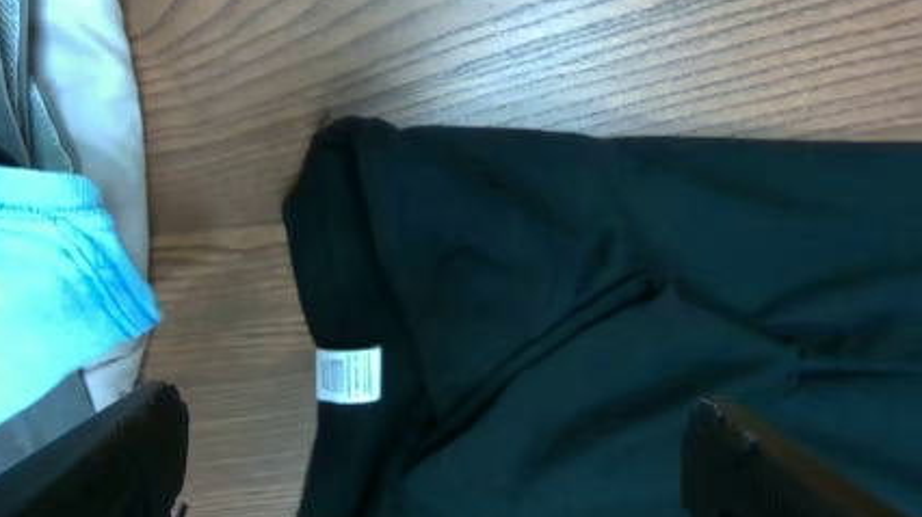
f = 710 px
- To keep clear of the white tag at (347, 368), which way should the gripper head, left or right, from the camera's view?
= right
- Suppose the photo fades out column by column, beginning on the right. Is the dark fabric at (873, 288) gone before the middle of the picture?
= yes
